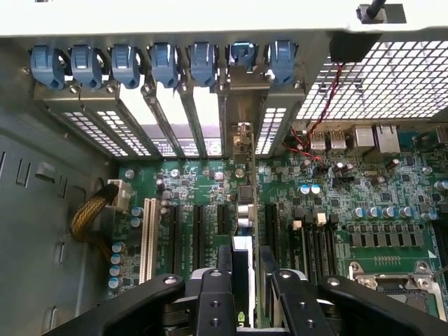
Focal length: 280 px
Compute the depth of the blue clips at (163, 64) in camera coordinates.
A: 24cm B: 14cm C: 41cm
Answer: B
which is deeper the surface at (140, 130) or the surface at (160, 244)
A: the surface at (140, 130) B: the surface at (160, 244)
Answer: B
Depth order question: does the surface at (375, 45) come after the surface at (309, 144) going away from the camera?
A: No B: Yes
Answer: A
Quick one: the surface at (93, 250) or the surface at (416, 70), which is farther out from the camera?
A: the surface at (93, 250) B: the surface at (416, 70)
Answer: A
